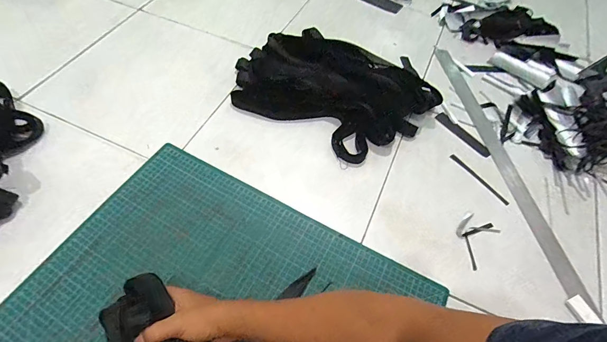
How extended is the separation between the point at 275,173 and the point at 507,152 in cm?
49.7

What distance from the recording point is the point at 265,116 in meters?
0.731

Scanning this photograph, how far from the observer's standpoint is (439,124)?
73.6 cm

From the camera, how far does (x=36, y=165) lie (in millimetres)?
621

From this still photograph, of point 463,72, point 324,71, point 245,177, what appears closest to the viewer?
point 245,177

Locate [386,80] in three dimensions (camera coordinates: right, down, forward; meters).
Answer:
(0.182, -0.199, 0.726)

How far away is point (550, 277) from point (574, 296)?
0.042 metres

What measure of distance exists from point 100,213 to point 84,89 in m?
0.336

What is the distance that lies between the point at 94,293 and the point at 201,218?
0.192 m

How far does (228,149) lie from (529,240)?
0.599 metres

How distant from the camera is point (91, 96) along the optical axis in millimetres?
741

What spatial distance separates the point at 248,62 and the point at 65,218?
1.599 ft

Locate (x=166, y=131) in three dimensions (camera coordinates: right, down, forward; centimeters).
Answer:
(-28.7, -8.4, 69.4)

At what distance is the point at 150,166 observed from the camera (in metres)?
0.643

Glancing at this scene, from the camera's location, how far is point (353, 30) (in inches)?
36.51

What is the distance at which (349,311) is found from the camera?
1.064 ft

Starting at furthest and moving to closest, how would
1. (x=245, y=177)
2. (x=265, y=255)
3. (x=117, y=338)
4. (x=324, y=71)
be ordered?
(x=324, y=71)
(x=245, y=177)
(x=265, y=255)
(x=117, y=338)

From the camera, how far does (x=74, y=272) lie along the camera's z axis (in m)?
0.530

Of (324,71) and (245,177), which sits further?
(324,71)

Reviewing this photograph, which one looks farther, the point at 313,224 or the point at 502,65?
the point at 502,65

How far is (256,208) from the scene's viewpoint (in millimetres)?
603

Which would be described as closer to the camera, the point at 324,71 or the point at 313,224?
the point at 313,224

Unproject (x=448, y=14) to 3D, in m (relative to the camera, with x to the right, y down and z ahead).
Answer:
(0.412, -0.444, 0.940)
